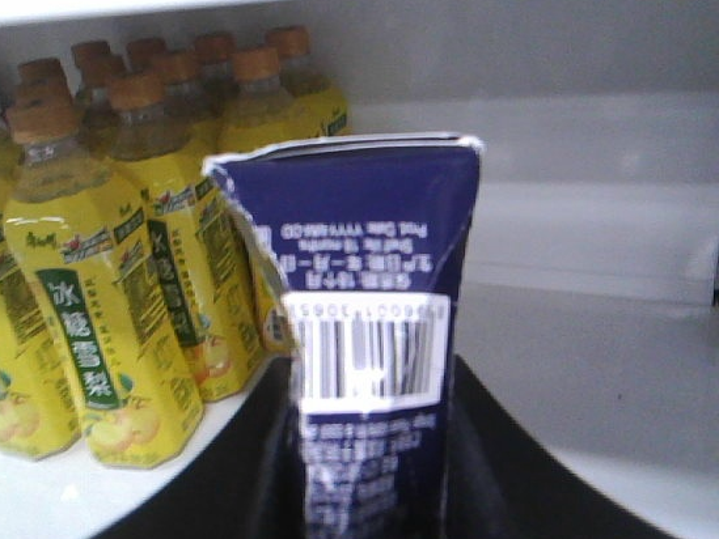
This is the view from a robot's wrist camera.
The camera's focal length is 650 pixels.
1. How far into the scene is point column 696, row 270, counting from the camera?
Approx. 45.9 centimeters.
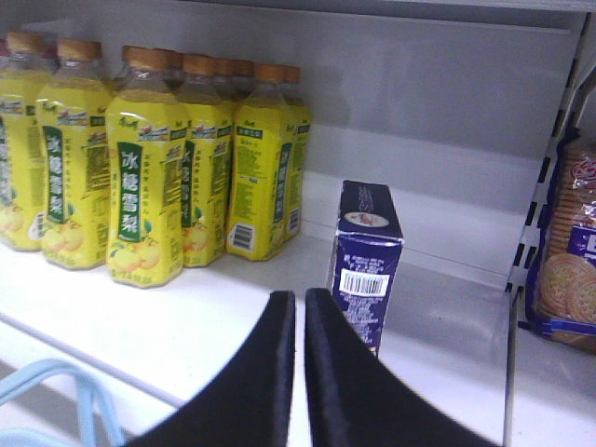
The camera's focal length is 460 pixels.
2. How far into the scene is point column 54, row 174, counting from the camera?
Approx. 42.8 centimeters.
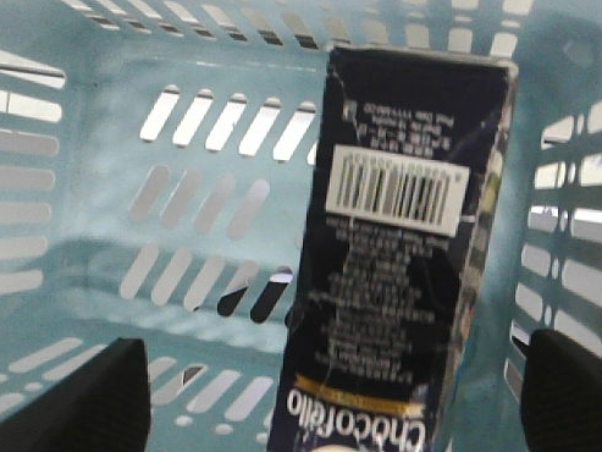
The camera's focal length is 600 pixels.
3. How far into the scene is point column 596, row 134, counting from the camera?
Approx. 18.6 centimeters.
